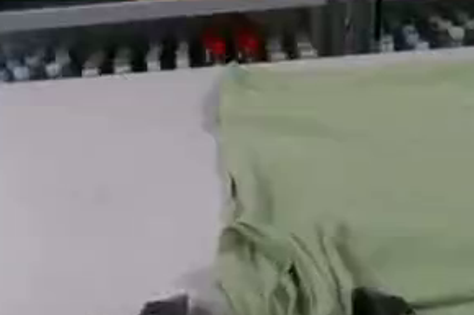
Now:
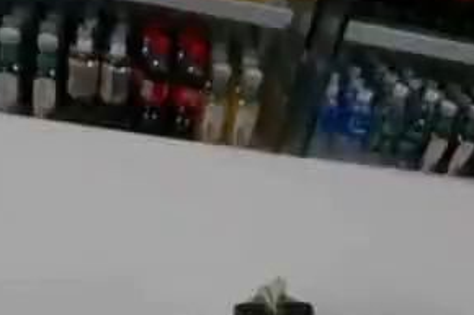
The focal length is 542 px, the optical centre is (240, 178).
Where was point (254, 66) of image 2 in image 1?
[308, 48]
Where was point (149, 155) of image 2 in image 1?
[197, 81]
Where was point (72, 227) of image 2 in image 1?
[140, 126]
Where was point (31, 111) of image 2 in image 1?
hidden
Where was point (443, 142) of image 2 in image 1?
out of view
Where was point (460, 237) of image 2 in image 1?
out of view
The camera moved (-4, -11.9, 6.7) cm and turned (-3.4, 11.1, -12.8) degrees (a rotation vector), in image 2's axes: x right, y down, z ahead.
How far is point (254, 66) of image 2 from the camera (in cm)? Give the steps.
In image 1: (308, 48)
Lens distortion: small
Corrected for the turn = (308, 48) rotated by (3.4, -11.1, 12.8) degrees = (235, 22)
Parallax in y = 22 − 66 = -44 px
Pixels from centre = 22 − 178 = -156 px
Depth = (focal length × move down − pixels from centre × move ahead) ÷ parallax = (542 × (-11.9) − (-156) × 6.7) ÷ (-44) = (-6449.8 − (-1045.2)) ÷ (-44) = -5404.6 ÷ (-44) = 122.8 cm
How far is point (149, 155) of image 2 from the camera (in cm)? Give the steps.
In image 1: (197, 81)
Lens distortion: small
Corrected for the turn = (197, 81) rotated by (3.4, -11.1, 12.8) degrees = (116, 24)
Parallax in y = 24 − 155 = -131 px
Pixels from centre = 24 − 178 = -154 px
Depth = (focal length × move down − pixels from centre × move ahead) ÷ parallax = (542 × (-11.9) − (-154) × 6.7) ÷ (-131) = (-6449.8 − (-1031.8)) ÷ (-131) = -5418 ÷ (-131) = 41.4 cm
